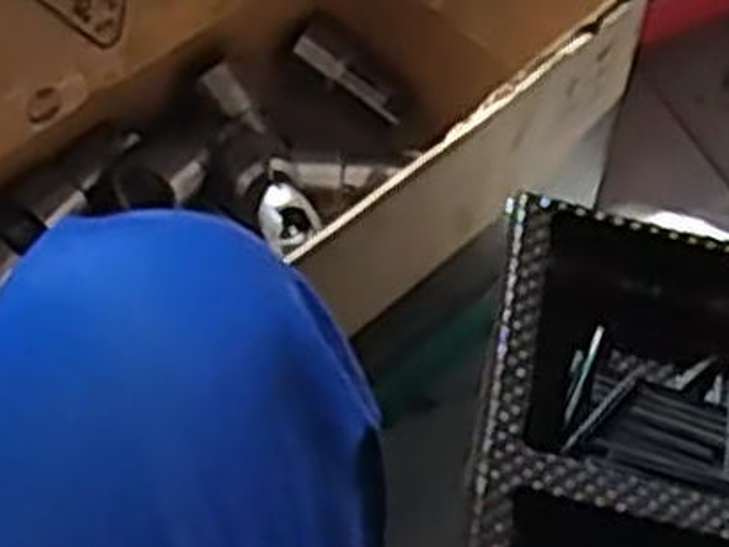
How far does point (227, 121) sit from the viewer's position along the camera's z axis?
0.890m

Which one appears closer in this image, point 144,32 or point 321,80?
point 144,32

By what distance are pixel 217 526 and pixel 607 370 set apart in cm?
18.3

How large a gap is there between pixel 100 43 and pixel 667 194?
422 mm

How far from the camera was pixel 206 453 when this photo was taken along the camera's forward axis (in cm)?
39.7

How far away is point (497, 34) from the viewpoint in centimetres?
82.1

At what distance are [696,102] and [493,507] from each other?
0.595m

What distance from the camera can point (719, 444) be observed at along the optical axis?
1.672 feet

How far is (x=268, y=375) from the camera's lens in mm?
415

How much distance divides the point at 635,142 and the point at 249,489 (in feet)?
2.099

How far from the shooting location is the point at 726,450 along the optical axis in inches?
20.06

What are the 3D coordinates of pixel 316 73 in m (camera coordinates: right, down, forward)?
(-0.033, -0.138, 0.946)

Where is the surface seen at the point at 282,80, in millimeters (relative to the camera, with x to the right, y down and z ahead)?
(-56, -132, 939)

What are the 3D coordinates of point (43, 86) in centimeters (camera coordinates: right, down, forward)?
(-18.5, -10.8, 78.2)

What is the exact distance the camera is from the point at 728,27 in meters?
0.974

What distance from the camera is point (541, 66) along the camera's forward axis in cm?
67.6

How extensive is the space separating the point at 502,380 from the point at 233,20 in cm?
44.8

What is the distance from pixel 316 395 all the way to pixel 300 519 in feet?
0.123

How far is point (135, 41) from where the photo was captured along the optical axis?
806 mm
